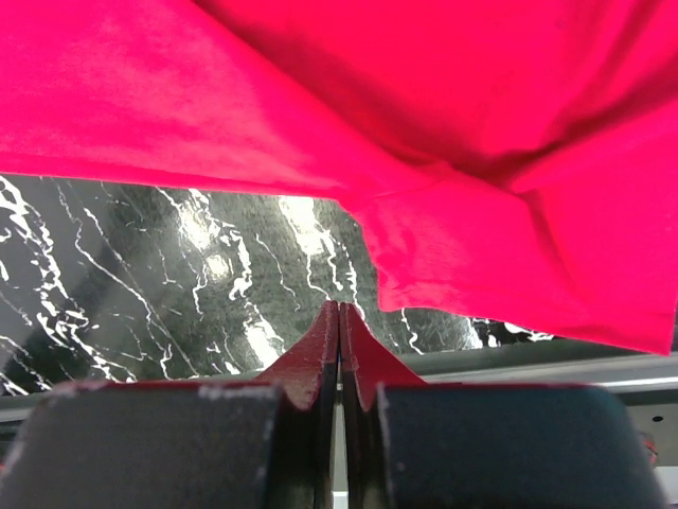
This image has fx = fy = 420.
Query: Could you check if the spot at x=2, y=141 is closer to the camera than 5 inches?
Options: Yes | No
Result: No
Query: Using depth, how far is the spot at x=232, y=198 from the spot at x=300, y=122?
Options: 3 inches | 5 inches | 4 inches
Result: 3 inches
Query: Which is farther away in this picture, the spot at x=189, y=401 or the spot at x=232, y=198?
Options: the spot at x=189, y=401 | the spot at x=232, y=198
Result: the spot at x=232, y=198
